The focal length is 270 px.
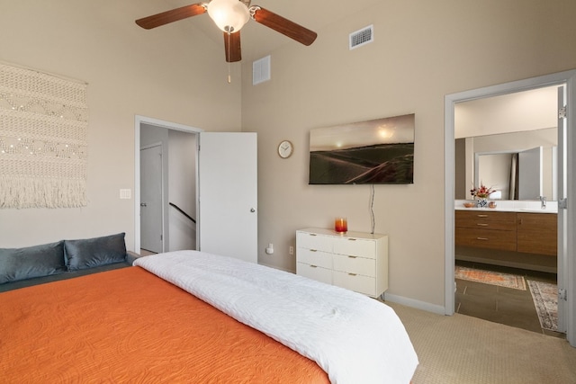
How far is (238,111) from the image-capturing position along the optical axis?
14.3 feet

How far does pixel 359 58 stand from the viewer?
3.10 m

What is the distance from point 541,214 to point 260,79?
4.23 m

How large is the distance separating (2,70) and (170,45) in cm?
170

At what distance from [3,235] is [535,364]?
13.6ft

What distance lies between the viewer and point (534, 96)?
12.3ft

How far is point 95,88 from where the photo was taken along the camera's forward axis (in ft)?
9.33

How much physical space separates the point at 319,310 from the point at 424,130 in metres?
2.24

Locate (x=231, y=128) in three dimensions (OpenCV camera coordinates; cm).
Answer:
(-87, -99, 427)

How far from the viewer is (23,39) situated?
2430mm

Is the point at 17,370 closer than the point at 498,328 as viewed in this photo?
Yes

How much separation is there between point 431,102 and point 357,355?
8.19 feet

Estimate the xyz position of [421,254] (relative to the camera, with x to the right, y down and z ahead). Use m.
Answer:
(1.31, 0.61, 2.70)

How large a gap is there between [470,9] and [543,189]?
2891 mm

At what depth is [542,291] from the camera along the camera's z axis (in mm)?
3076

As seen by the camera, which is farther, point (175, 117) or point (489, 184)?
point (489, 184)

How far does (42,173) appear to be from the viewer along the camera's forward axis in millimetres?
2506

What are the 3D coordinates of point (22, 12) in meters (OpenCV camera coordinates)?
(-2.34, -1.59, 2.42)

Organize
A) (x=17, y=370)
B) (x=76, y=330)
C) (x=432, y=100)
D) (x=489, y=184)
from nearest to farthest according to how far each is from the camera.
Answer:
1. (x=17, y=370)
2. (x=76, y=330)
3. (x=432, y=100)
4. (x=489, y=184)

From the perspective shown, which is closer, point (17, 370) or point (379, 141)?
point (17, 370)

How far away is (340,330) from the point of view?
995 mm

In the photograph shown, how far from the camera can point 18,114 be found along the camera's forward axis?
239cm

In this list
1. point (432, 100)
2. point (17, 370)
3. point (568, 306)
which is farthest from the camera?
point (432, 100)
